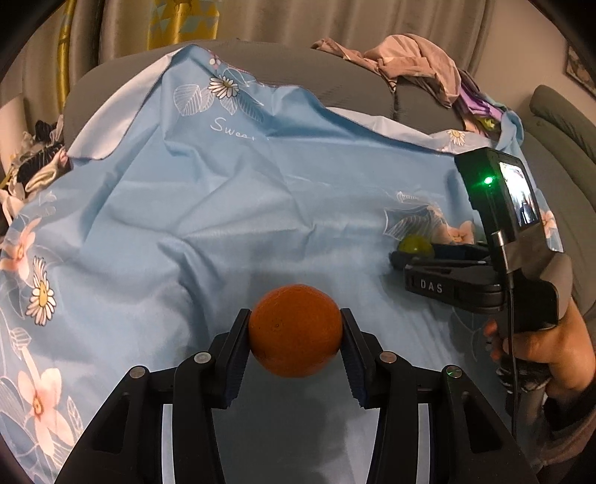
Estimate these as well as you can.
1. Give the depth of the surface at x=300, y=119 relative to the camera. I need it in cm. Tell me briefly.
37.3 cm from the camera.
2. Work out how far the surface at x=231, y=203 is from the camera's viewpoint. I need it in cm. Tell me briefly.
20.4 cm.
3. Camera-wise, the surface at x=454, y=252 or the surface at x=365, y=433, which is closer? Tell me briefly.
the surface at x=365, y=433
